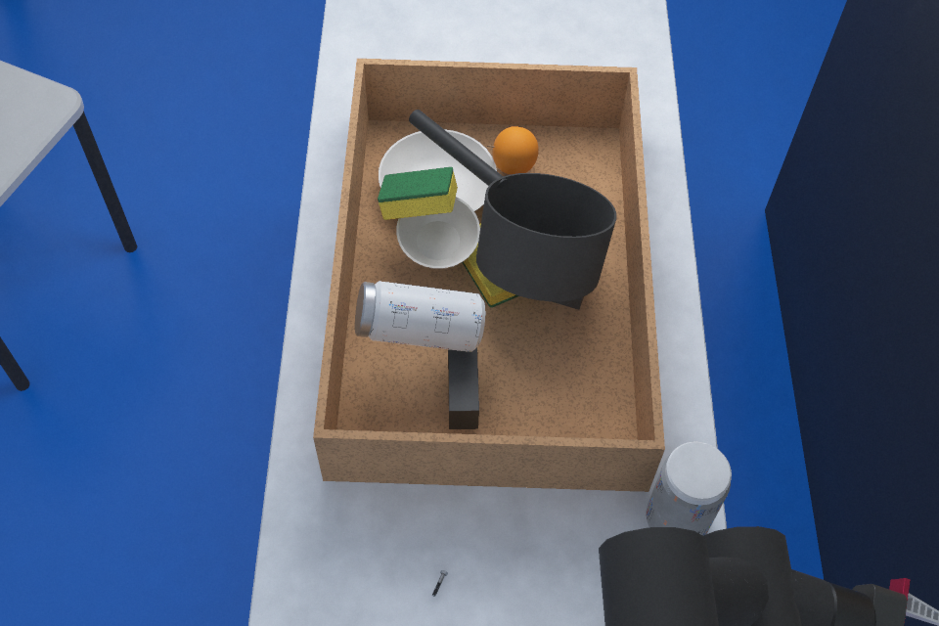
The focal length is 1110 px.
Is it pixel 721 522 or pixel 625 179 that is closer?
pixel 721 522

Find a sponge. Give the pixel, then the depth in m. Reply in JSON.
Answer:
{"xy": [418, 193], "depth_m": 1.448}

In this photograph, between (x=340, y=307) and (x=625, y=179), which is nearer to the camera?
(x=340, y=307)

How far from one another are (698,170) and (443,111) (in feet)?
3.555

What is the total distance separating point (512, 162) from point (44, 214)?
1360 mm

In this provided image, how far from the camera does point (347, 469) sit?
133.1 cm

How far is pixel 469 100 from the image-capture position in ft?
5.366

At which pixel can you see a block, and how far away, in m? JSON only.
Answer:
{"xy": [463, 389], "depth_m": 1.374}

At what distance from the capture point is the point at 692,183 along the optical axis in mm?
2556

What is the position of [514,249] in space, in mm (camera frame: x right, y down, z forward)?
(55, -78, 1371)

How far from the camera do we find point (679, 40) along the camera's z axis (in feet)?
9.205

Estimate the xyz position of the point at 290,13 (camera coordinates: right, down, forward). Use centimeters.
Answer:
(-45.8, -76.5, 283.4)

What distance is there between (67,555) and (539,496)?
110.5 centimetres

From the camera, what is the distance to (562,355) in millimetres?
1462

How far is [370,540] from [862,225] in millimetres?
1063

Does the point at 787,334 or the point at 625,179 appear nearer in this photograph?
the point at 625,179

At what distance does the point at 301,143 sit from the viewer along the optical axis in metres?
2.600

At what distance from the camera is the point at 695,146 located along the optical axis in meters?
2.617

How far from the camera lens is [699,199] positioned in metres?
2.532
